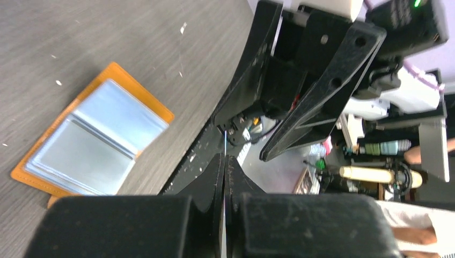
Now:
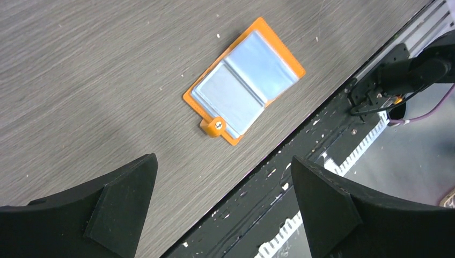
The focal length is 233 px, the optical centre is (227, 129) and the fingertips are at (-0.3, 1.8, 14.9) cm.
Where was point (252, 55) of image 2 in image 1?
[109, 105]
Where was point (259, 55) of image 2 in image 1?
[118, 104]
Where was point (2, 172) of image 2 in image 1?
out of view
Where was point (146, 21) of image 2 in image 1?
out of view
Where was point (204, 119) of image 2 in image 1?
[53, 195]
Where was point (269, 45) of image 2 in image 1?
[128, 93]
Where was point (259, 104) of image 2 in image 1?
[128, 157]
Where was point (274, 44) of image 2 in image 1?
[135, 91]
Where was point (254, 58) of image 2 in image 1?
[112, 108]
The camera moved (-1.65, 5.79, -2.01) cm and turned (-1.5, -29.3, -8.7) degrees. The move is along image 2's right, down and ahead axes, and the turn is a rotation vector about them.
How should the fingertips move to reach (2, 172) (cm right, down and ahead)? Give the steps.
Same point in image 1: out of view, so can't triangulate
Estimated depth: about 24.1 cm
Right of the camera: about -23.6 cm
Down from the camera: about 4.5 cm
From the fingertips = (right, down, depth) - fingertips = (-23.6, 4.5, 24.1) - (-0.3, 1.8, 14.9) = (-23.3, 2.7, 9.2) cm
Between the fingers? no
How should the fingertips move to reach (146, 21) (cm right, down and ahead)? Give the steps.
Same point in image 1: out of view, so can't triangulate
Estimated depth: about 29.5 cm
Right of the camera: about -10.4 cm
Down from the camera: about -13.9 cm
From the fingertips = (right, down, depth) - fingertips = (-10.4, -13.9, 29.5) - (-0.3, 1.8, 14.9) = (-10.1, -15.7, 14.6) cm
Between the fingers? no
